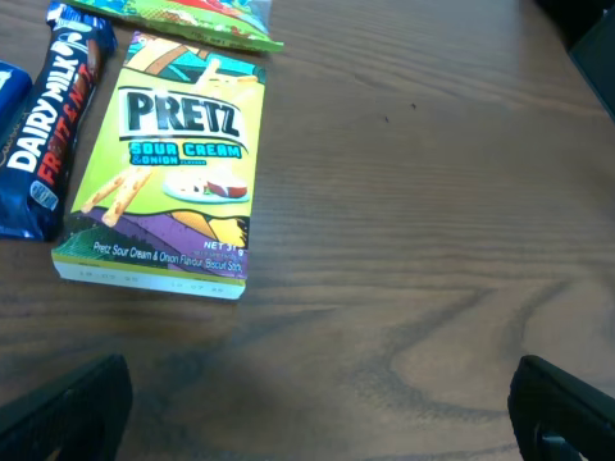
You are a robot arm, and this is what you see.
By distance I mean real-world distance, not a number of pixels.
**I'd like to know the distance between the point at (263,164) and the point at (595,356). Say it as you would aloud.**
Twenty-five centimetres.

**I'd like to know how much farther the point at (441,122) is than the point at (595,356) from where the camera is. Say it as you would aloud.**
Seven centimetres.

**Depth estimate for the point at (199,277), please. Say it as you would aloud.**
Eighteen centimetres.

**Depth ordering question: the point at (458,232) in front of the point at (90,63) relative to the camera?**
No.

